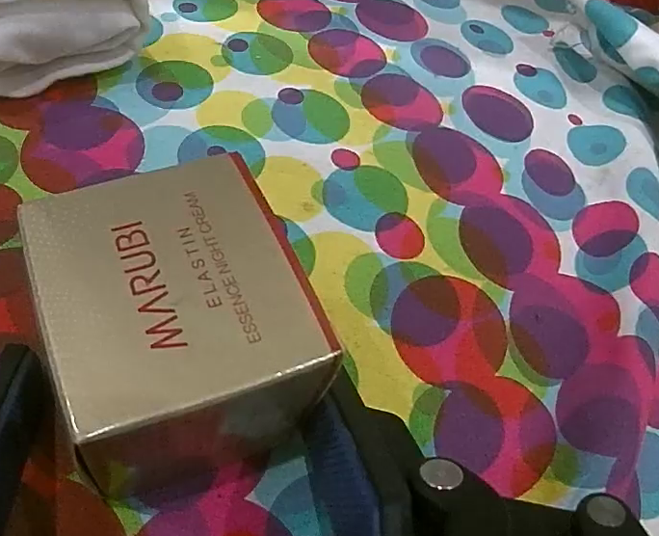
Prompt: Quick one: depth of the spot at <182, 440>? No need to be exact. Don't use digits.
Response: Nine centimetres

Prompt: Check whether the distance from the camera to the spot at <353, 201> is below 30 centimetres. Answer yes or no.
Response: Yes

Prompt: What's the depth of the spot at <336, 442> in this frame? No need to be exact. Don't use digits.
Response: Ten centimetres

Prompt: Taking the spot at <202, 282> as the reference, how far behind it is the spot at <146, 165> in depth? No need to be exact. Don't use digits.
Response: Seven centimetres

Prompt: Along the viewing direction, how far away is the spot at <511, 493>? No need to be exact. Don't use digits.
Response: Thirteen centimetres

